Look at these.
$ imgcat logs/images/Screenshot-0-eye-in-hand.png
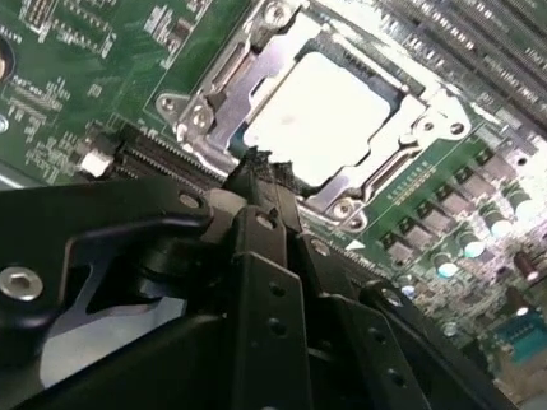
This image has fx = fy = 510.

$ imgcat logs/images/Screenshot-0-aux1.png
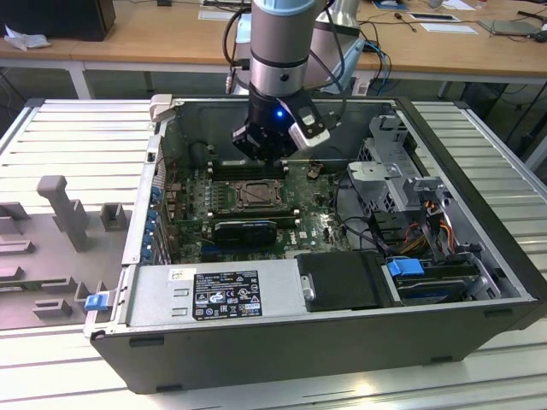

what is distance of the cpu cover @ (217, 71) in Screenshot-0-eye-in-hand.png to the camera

roughly 17.8 cm

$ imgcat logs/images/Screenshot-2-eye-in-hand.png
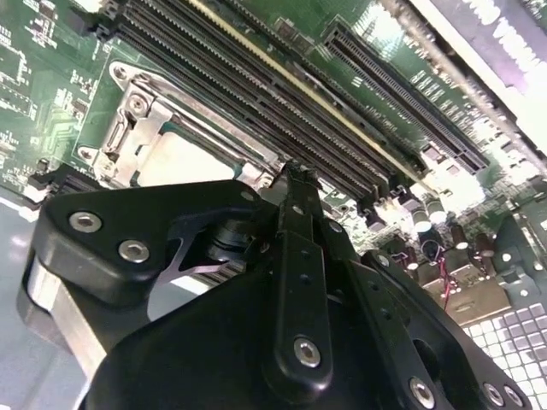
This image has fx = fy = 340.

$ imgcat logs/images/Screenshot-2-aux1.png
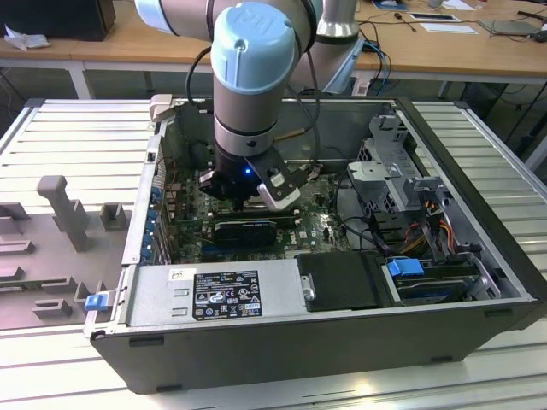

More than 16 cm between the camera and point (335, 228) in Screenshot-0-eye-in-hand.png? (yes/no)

yes

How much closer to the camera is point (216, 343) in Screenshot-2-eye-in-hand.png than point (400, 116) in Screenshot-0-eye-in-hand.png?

12.3 cm

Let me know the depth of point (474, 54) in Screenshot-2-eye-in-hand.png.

roughly 6.1 cm

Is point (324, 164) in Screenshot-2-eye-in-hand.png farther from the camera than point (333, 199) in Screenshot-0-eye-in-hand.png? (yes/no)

no

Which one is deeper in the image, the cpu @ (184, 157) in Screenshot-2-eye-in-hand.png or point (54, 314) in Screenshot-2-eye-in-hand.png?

the cpu @ (184, 157) in Screenshot-2-eye-in-hand.png

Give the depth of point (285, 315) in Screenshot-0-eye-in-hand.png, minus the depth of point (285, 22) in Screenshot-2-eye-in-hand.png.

-3.7 cm

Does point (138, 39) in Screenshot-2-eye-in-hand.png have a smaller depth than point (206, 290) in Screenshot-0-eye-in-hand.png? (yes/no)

no

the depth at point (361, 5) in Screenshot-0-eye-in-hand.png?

roughly 17.0 cm

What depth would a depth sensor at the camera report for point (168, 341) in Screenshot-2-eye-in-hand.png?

roughly 6.0 cm

